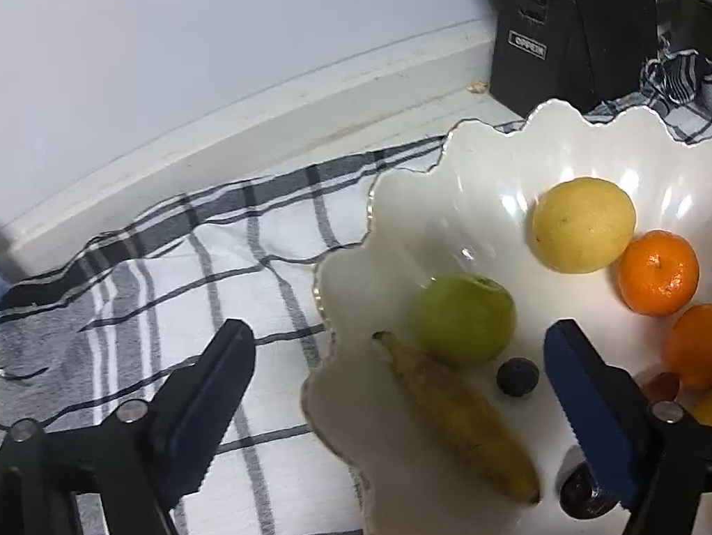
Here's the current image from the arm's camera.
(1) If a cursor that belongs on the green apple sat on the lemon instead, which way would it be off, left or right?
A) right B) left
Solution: A)
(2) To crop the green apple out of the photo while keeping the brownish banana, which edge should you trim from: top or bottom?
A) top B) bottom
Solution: A)
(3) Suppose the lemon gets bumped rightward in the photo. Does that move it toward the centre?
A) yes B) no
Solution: B)
